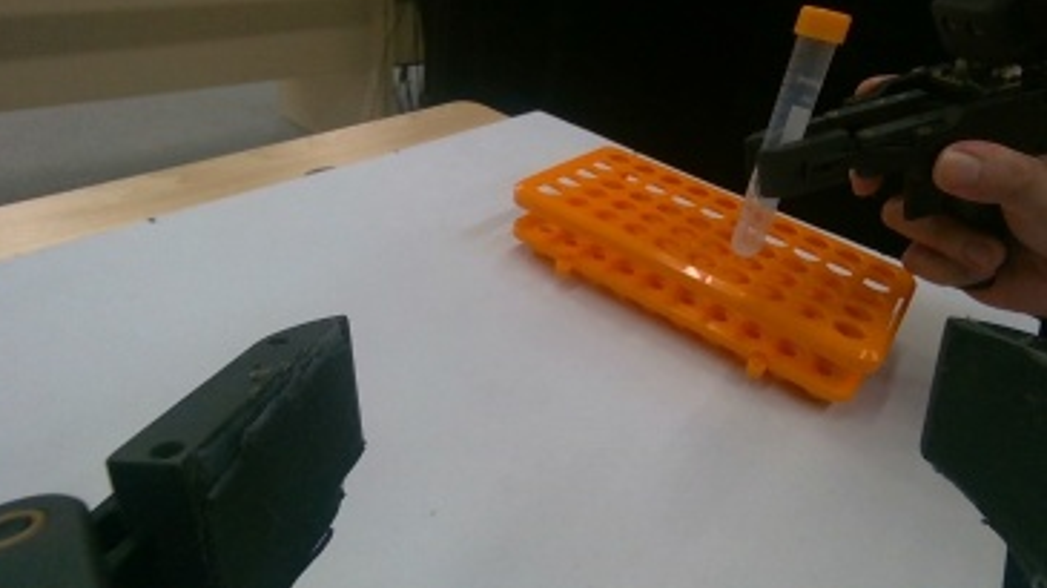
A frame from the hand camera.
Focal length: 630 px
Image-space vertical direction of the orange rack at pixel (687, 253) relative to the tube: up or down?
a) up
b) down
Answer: b)
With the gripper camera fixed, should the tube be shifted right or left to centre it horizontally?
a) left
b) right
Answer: a)
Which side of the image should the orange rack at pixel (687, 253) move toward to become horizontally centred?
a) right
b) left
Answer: b)
